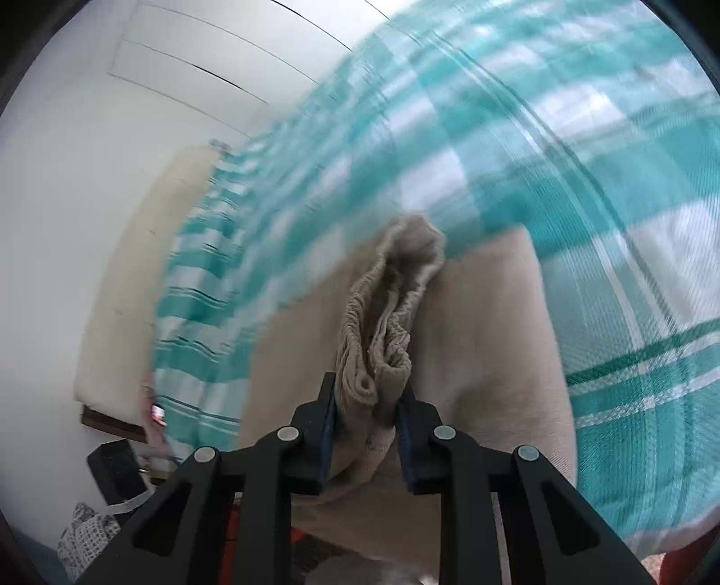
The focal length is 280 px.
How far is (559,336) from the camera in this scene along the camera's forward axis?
12.4 cm

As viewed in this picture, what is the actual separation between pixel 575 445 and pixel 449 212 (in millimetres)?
207

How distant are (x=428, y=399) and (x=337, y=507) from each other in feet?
0.33

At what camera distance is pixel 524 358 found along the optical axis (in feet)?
0.38

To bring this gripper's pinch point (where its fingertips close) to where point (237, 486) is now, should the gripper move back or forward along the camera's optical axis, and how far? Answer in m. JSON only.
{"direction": "back", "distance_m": 0.066}

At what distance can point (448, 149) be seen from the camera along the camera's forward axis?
0.25 m

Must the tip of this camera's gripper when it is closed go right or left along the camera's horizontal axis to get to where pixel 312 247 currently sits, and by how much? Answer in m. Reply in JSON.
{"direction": "left", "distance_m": 0.078}

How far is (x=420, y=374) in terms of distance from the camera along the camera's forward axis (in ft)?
0.49

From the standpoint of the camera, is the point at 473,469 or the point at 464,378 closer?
the point at 473,469

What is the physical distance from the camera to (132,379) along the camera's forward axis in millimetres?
782

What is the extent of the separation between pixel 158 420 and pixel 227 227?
754 mm

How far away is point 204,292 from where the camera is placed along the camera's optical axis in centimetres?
75.1

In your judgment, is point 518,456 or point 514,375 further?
point 514,375

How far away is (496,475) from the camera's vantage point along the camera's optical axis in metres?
0.06

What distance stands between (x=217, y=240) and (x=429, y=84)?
2.688 feet

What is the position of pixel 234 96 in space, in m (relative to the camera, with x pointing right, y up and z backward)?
(-1.072, 1.759, -1.586)

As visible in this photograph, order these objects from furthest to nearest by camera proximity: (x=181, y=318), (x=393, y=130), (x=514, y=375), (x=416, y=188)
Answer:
(x=181, y=318) → (x=393, y=130) → (x=416, y=188) → (x=514, y=375)

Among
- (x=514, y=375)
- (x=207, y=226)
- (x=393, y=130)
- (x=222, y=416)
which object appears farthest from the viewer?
(x=207, y=226)

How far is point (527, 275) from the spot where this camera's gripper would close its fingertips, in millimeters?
105

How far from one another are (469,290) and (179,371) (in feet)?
2.33

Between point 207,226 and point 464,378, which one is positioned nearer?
point 464,378

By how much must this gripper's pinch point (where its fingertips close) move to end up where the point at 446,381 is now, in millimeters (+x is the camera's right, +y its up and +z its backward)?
(41, -1, -6)

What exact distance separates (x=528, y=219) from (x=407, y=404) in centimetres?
16.0

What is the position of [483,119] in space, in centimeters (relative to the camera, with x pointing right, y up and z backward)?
(12.9, 20.5, -22.7)

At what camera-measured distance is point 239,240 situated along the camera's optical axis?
0.82 metres

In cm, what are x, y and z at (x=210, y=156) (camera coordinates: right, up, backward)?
(-99.9, 99.9, -139.7)

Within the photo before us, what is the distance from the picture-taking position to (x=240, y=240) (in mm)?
797
